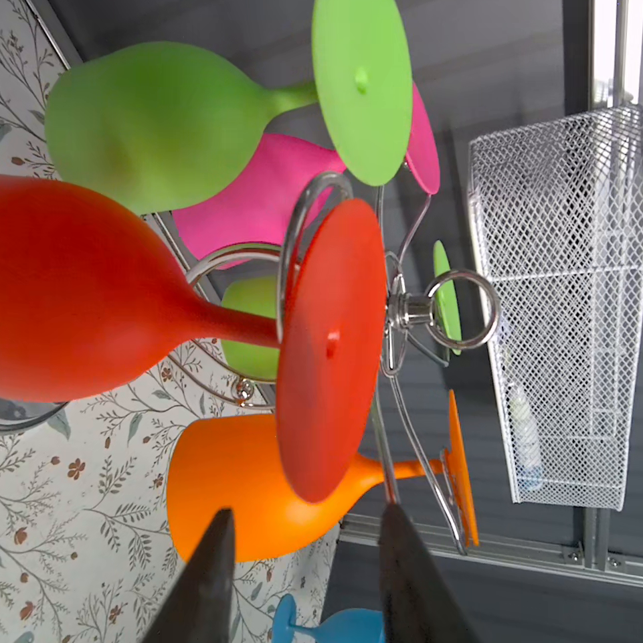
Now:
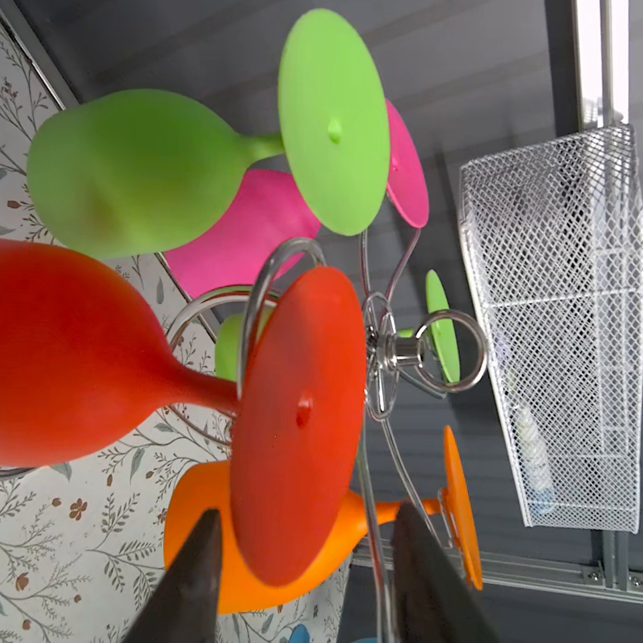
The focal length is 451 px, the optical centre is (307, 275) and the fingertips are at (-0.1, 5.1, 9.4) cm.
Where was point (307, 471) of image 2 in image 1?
[334, 401]
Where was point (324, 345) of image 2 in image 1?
[353, 279]
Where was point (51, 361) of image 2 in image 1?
[71, 296]
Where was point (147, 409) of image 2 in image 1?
[171, 345]
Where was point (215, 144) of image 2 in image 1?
[236, 96]
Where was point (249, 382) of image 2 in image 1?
[287, 307]
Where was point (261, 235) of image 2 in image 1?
[271, 197]
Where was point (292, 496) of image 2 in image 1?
[318, 418]
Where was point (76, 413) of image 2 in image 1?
[99, 347]
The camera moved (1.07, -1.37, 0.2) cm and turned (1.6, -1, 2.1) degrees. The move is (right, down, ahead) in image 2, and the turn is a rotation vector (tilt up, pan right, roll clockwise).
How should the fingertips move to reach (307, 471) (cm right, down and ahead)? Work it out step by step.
Match in image 1: (334, 401)
Lens distortion: small, but non-square pixels can throw off triangulation
Depth by eye ≈ 12.3 cm
Right of the camera ≈ 0.0 cm
Down from the camera ≈ 5.0 cm
From the fingertips = (right, down, depth) − fingertips = (0.0, 5.0, 12.3) − (-0.1, 5.1, 9.4) = (0.1, -0.1, 2.9) cm
Is that point where the fingertips would close? no
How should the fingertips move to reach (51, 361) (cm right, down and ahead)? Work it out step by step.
Match in image 1: (71, 296)
Lens distortion: small, but non-square pixels can throw off triangulation
Depth by eye ≈ 13.5 cm
Right of the camera ≈ -7.7 cm
Down from the camera ≈ 2.4 cm
From the fingertips = (right, down, depth) − fingertips = (-7.7, 2.4, 13.5) − (-0.1, 5.1, 9.4) = (-7.6, -2.7, 4.1) cm
Is that point where the fingertips would close? no
